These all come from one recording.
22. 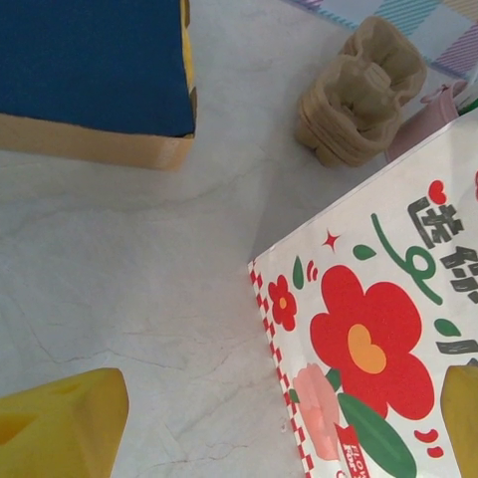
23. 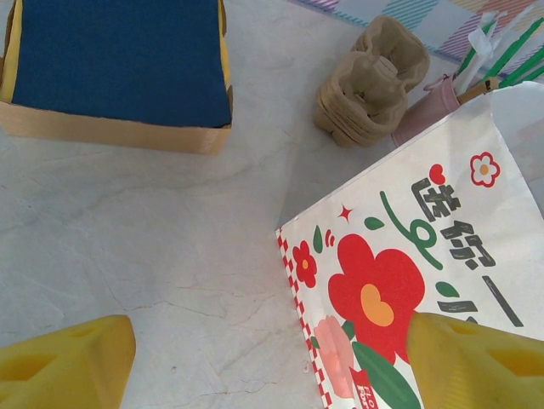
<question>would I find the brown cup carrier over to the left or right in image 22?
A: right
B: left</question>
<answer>A</answer>
